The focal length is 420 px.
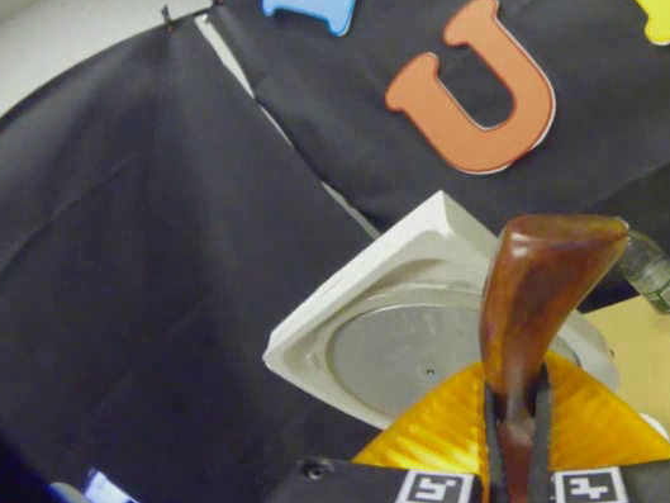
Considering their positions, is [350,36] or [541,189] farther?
[350,36]

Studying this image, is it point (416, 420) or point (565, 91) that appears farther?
point (565, 91)

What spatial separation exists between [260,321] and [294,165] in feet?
1.287

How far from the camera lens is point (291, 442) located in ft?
2.503

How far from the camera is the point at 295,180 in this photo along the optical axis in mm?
910

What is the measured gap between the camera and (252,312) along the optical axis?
822 mm

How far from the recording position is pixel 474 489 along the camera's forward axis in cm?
6.2

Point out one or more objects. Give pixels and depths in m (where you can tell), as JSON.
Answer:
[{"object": "water bottle", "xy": [655, 276]}, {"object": "spoon", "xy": [542, 285], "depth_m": 0.079}]

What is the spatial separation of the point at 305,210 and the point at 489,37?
54.9cm

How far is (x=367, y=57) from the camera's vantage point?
721 mm

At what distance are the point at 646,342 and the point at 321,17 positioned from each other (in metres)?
0.938

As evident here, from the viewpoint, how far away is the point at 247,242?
856 millimetres

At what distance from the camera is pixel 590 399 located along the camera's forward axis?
8.7 cm

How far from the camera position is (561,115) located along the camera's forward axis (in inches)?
20.48

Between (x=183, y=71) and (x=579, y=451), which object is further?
(x=183, y=71)

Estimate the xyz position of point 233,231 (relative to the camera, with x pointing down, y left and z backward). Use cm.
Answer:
(-4.1, 22.3, -85.6)

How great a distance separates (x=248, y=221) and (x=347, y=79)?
0.392 m

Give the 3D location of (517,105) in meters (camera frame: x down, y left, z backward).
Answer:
(-0.269, -0.283, -0.566)
